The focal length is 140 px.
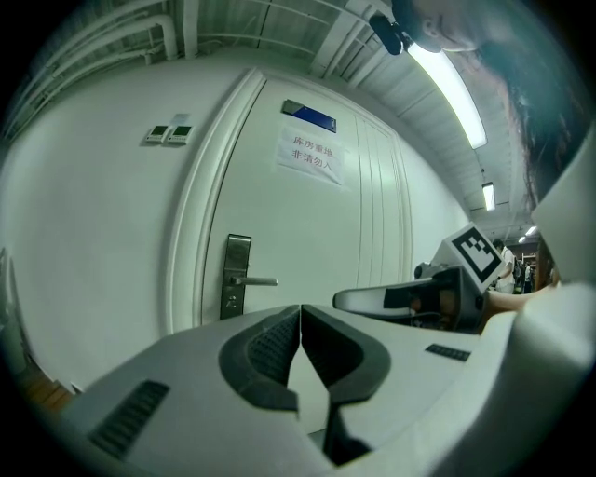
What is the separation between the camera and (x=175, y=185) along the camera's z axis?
0.354m

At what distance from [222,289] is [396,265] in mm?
807

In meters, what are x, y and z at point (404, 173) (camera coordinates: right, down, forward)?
(0.724, -0.439, 0.782)

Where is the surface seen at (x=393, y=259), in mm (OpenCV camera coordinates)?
(500, 116, 659)

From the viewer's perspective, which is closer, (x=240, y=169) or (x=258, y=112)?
(x=240, y=169)

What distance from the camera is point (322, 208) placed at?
1.747 ft

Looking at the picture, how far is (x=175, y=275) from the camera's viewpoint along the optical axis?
1.057 feet

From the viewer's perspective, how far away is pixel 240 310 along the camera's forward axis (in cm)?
38.5

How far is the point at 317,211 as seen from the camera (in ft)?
1.713

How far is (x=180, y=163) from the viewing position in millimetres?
364

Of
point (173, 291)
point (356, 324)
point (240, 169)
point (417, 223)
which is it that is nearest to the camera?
point (356, 324)

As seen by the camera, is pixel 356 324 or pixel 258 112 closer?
pixel 356 324

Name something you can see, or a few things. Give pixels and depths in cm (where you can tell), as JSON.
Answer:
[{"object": "lock plate", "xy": [235, 277]}, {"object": "paper sign", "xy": [310, 154], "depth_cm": 54.0}]

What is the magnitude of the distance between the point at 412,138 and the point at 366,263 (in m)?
1.522

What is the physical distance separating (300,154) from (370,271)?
593 mm

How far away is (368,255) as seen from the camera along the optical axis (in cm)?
59.5

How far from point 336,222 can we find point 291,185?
227mm

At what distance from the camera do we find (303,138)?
53.6cm
